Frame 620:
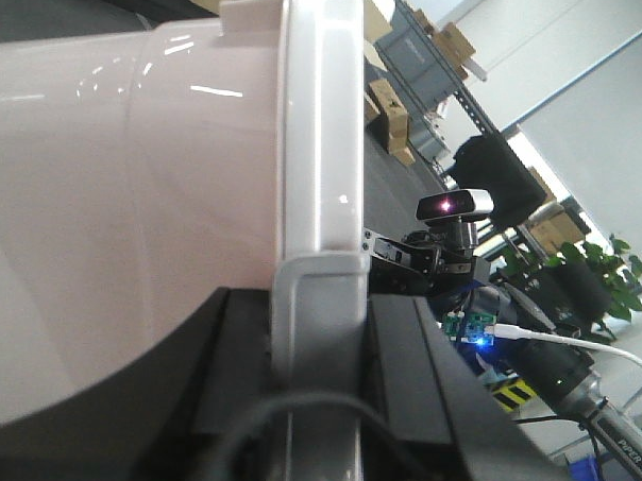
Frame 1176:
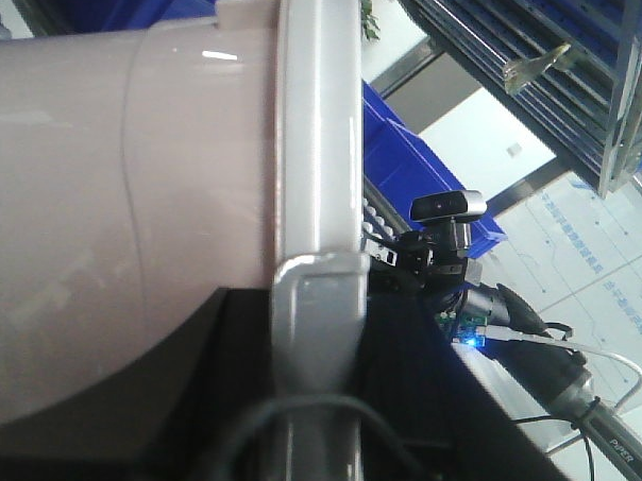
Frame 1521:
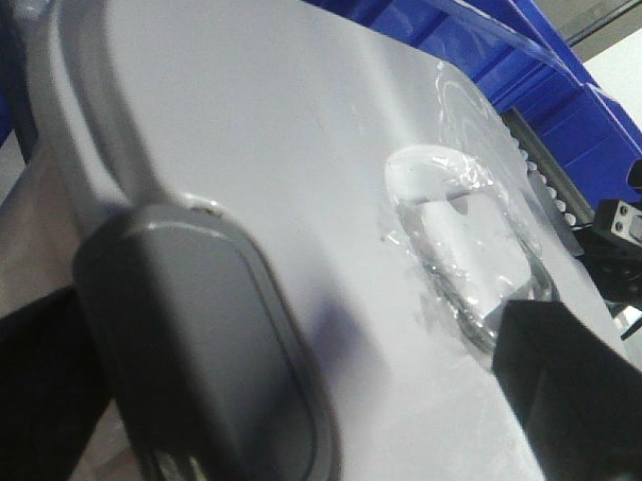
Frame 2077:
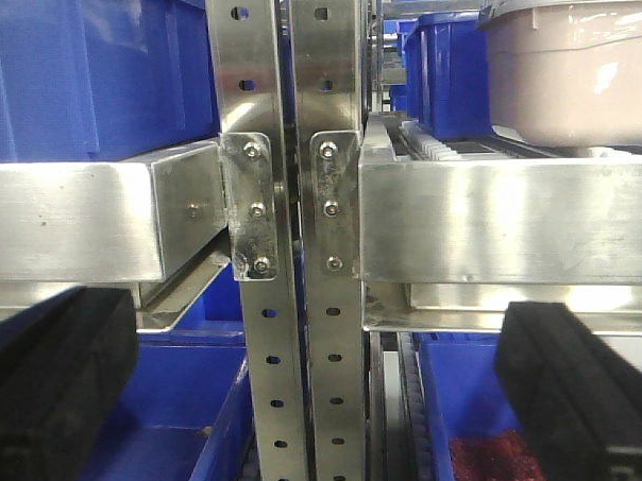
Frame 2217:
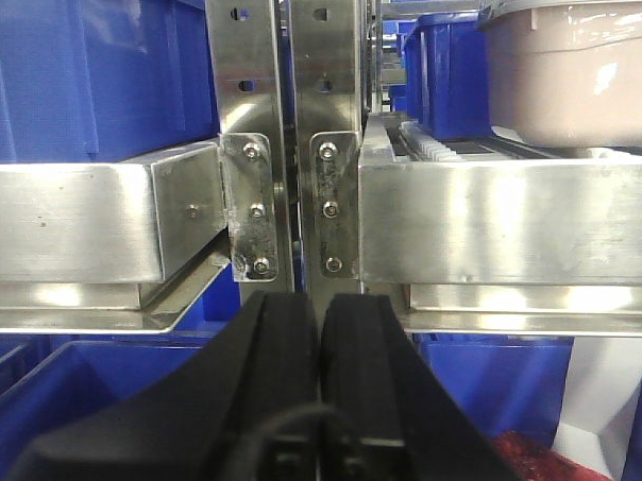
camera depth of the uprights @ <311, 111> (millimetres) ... 386
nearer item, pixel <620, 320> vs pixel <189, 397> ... pixel <189, 397>
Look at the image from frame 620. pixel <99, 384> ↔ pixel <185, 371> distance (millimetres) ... 12
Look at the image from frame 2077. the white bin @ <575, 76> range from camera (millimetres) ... 496
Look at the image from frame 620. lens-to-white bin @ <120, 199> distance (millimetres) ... 137
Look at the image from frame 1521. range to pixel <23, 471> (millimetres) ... 80
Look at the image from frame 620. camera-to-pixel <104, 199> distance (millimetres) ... 139
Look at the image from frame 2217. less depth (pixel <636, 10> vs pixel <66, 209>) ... pixel <66, 209>
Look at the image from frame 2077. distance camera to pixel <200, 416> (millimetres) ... 926
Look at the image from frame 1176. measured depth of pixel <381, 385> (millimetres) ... 83
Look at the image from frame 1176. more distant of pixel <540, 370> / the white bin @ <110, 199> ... pixel <540, 370>
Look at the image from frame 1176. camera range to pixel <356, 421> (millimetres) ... 95
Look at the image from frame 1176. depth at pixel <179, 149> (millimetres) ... 111
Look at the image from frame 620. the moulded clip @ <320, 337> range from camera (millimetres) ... 96
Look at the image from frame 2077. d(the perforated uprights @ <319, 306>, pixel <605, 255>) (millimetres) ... 239
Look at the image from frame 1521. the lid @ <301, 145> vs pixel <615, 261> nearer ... lid @ <301, 145>
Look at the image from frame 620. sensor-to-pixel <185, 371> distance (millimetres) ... 78
